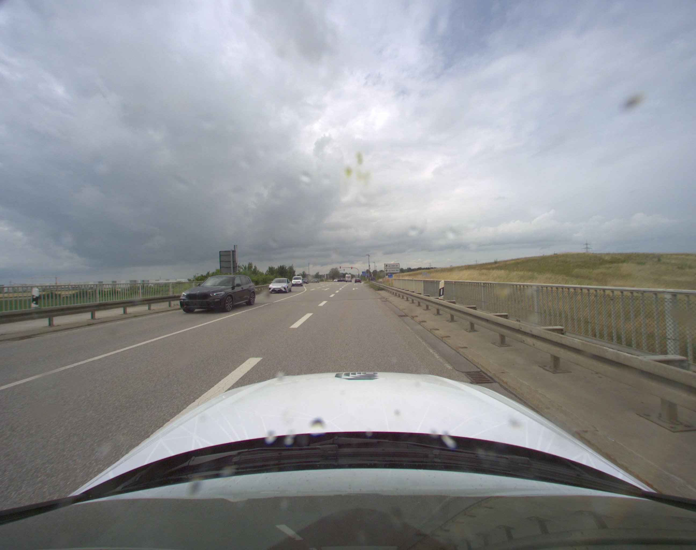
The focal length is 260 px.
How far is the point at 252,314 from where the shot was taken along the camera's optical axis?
11034 millimetres

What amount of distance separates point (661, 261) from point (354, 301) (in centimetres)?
6528

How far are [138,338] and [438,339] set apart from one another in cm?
775

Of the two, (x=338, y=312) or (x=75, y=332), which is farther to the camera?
(x=338, y=312)

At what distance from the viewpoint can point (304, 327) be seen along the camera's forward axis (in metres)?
8.01

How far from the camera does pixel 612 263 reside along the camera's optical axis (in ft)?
168

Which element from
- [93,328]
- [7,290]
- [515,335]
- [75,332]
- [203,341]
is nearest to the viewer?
[515,335]

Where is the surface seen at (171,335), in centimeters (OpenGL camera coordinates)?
(-497, -167, -716)

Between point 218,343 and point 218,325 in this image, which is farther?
point 218,325

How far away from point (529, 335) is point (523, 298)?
7.92 ft

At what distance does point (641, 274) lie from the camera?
41.8m

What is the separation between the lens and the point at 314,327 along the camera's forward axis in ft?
26.0

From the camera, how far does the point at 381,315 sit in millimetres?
10047

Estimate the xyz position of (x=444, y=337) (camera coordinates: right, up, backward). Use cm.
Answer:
(210, -144, -597)

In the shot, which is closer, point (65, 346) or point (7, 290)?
point (65, 346)

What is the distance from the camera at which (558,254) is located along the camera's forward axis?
71.6 m

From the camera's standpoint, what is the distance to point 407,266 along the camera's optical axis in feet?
95.1

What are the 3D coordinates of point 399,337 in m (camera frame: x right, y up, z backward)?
(1.14, -1.54, -6.33)

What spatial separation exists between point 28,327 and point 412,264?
2654cm

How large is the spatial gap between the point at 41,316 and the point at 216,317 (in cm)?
475

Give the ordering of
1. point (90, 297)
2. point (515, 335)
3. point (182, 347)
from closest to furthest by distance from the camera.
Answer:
point (515, 335) → point (182, 347) → point (90, 297)

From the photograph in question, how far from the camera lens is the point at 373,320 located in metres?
9.09

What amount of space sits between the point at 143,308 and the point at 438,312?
48.5ft
